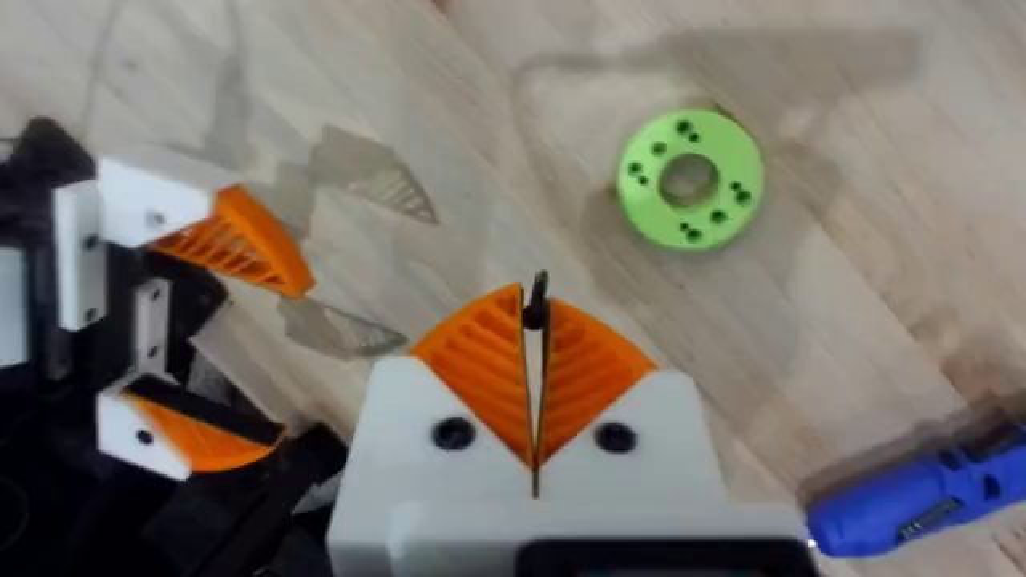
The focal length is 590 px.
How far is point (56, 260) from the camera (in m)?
0.27
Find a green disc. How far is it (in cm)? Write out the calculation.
Location: (693, 226)
Endpoints: (618, 179), (762, 179)
Span in the image = 762 - 618 = 144 px
True span ≈ 8.8 cm
Depth = focal length * true span / span in the image = 590 * 8.8 / 144 = 36.1 cm
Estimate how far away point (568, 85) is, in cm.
38.7
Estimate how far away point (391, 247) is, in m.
0.45
